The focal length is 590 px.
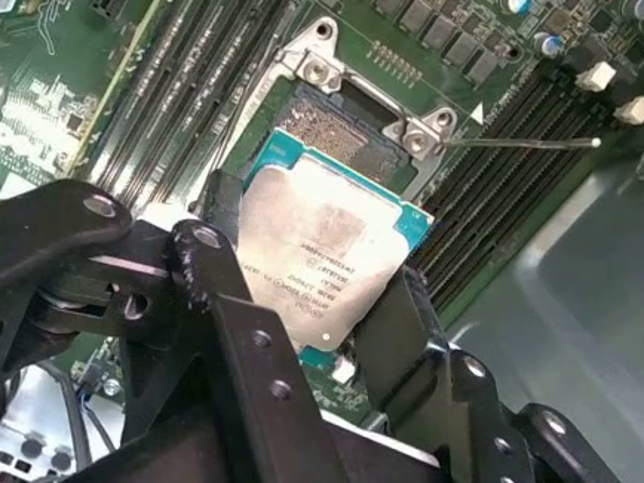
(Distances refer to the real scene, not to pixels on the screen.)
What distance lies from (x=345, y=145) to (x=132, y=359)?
14.5 centimetres

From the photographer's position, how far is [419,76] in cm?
22.5

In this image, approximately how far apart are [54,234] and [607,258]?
195 mm

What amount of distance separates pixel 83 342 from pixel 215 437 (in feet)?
0.690

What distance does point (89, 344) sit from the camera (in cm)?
25.8

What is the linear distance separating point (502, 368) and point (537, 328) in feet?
0.066

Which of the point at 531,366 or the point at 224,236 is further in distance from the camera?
the point at 531,366

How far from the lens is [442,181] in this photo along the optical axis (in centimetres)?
24.2

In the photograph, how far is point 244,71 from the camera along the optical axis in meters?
0.217

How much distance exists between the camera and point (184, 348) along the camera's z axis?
0.090 m

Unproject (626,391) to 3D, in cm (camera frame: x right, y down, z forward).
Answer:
(9.0, 4.5, 17.9)

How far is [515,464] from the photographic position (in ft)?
0.303

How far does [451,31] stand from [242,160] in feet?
0.291

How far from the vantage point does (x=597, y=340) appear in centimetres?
20.0

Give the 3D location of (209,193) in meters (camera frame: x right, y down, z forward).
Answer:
(-0.026, -0.011, 0.137)

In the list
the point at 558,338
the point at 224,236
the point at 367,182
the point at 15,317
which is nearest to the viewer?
the point at 15,317

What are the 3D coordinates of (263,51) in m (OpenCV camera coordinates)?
(-0.021, -0.069, 0.215)

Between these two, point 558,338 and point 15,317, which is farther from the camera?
point 558,338

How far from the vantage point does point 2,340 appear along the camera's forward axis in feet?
0.272

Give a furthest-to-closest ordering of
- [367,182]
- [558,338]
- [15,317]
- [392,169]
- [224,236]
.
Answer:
[392,169]
[558,338]
[367,182]
[224,236]
[15,317]

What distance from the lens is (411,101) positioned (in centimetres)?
22.8

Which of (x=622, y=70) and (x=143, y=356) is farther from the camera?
(x=622, y=70)

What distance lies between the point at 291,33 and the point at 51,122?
0.096 m
